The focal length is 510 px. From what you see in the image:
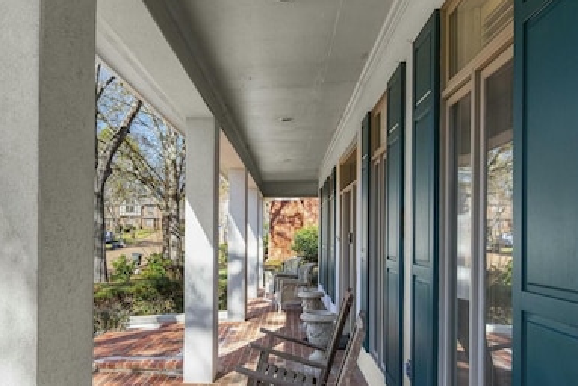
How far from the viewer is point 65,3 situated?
1.56 m

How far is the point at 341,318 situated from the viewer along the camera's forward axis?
3466mm

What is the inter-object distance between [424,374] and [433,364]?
0.17 meters

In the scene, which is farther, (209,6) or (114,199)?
(114,199)

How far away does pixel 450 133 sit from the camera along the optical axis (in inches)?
108

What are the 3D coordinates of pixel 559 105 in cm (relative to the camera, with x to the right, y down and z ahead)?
(72, -23, 152)

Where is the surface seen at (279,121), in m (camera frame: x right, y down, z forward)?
(-0.16, -0.93, 6.87)

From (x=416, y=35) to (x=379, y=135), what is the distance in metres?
1.47

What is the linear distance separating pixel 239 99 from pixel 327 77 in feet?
3.66

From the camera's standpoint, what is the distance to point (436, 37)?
9.28 feet

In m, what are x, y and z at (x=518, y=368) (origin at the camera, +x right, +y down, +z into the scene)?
(0.73, 0.57, 1.73)

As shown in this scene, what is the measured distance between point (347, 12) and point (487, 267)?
201cm

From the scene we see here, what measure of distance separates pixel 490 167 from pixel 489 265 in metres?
0.41

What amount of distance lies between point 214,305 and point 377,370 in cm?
165

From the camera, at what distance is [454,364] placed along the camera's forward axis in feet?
8.59

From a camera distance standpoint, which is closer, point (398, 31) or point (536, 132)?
point (536, 132)

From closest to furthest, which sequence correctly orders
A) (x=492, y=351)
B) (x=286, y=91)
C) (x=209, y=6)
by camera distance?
(x=492, y=351), (x=209, y=6), (x=286, y=91)

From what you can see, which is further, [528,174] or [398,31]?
[398,31]

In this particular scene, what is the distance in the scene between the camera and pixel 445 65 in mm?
2802

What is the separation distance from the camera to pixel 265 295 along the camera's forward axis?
1254 centimetres

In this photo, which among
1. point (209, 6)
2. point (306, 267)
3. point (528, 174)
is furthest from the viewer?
point (306, 267)

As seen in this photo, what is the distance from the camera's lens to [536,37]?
1.68 meters

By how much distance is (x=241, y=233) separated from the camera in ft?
30.9
